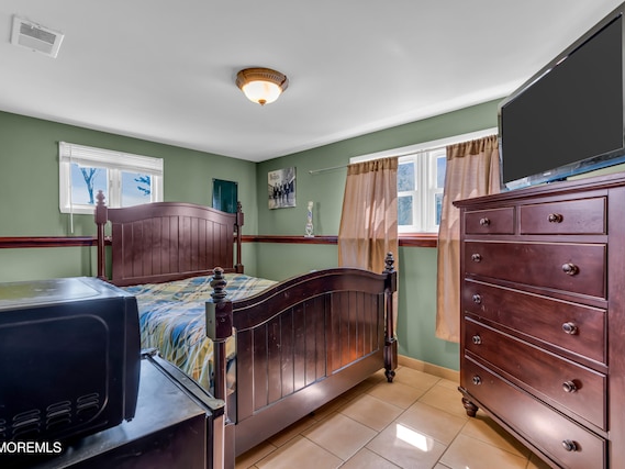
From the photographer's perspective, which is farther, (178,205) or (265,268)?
(265,268)

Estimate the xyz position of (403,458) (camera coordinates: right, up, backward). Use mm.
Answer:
(484, -1195, -1700)

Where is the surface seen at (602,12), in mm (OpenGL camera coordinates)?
(1378, 1056, -1546)

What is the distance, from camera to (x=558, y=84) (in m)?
1.58

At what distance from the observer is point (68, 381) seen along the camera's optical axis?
0.58 m

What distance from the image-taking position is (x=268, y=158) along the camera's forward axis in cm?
441

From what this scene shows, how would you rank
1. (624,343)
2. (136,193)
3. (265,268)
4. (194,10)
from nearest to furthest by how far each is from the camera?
(624,343) < (194,10) < (136,193) < (265,268)

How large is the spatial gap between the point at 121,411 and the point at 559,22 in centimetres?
239

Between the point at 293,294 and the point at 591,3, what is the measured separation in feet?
6.62

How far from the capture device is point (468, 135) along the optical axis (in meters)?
2.65

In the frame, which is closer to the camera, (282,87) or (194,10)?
(194,10)

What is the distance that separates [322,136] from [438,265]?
72.0 inches

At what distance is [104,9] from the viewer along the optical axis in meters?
1.46

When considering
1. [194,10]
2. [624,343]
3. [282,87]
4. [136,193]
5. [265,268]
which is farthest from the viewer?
[265,268]

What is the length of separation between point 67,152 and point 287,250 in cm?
254

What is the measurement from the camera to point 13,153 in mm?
2688

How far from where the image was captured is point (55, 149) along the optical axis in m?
2.89

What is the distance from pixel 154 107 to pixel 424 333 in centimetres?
304

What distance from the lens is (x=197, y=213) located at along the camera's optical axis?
366cm

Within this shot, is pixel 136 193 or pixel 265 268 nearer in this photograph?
pixel 136 193

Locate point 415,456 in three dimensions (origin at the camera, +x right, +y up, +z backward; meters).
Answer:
(0.55, -1.19, -1.72)

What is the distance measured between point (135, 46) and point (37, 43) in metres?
0.51

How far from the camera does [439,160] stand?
9.56ft
